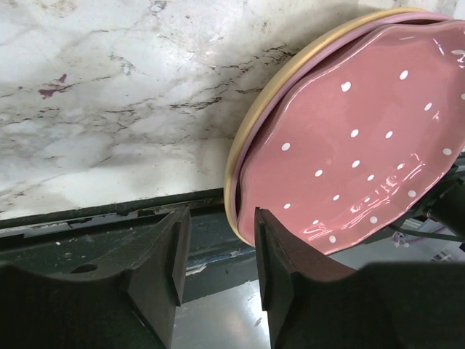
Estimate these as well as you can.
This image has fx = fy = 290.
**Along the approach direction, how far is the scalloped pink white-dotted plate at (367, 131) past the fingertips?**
6.9 cm

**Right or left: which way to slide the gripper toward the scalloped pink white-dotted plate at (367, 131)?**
right

